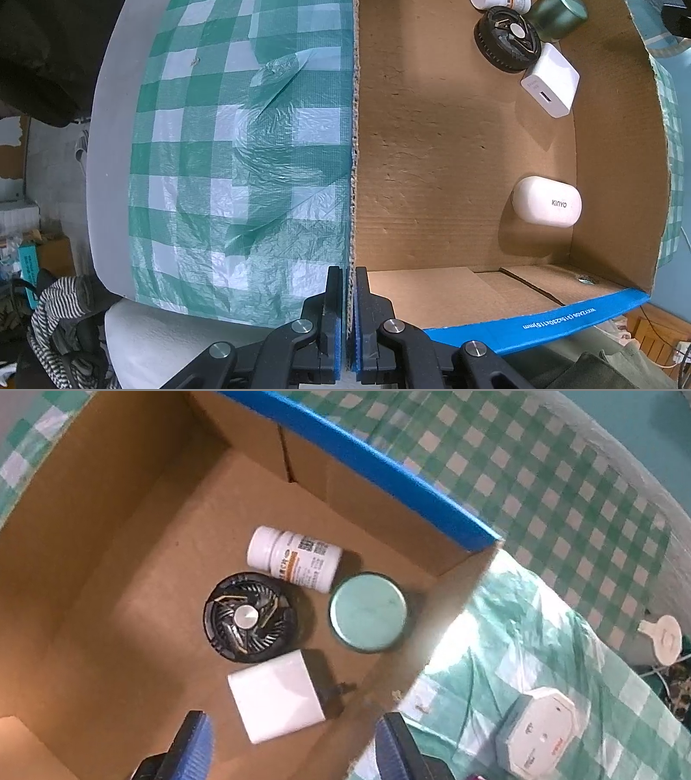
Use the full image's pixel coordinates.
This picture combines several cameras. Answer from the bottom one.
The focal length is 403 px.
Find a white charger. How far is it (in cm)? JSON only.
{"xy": [277, 706], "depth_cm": 24.6}
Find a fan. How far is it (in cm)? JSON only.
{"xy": [249, 624], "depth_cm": 25.0}
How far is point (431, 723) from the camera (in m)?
0.265
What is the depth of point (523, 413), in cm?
58.3
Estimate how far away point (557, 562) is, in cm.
58.6
